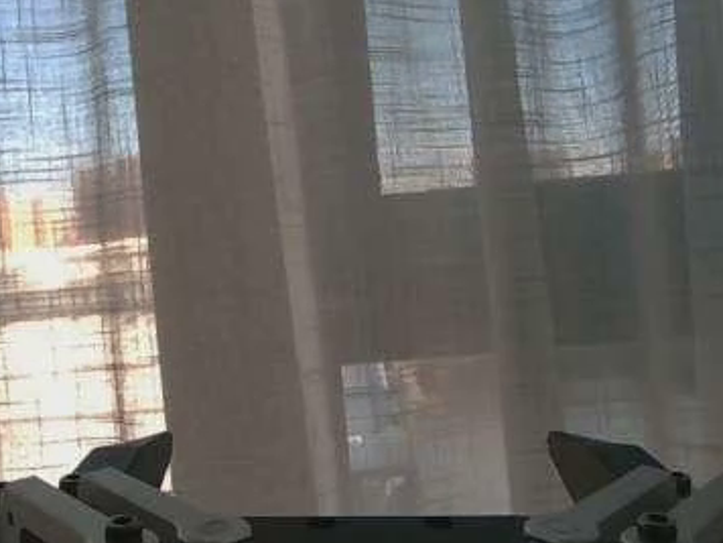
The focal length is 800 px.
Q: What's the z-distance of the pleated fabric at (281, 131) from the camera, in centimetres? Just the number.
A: 650.7
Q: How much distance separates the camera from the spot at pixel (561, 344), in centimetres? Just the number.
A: 669.1
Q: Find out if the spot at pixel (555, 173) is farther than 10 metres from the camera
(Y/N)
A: N
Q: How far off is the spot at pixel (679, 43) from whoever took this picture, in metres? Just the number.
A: 6.311
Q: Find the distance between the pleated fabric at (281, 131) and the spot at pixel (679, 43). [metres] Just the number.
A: 3.195
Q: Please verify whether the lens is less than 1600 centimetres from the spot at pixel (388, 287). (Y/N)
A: Y
